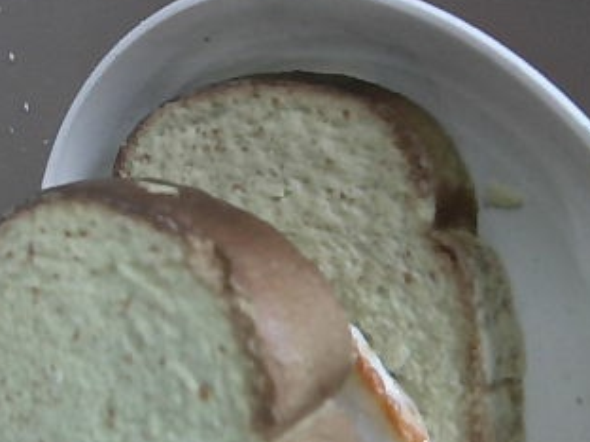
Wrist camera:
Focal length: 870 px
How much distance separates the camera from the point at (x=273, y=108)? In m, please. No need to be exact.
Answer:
0.21
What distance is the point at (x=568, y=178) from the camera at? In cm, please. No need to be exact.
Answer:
19
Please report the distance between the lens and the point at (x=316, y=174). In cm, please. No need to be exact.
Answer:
20
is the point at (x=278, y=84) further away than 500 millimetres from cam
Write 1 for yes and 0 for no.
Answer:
0
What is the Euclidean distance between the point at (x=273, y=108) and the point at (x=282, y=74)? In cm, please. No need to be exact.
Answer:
1
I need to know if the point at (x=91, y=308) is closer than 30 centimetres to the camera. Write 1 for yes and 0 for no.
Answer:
1
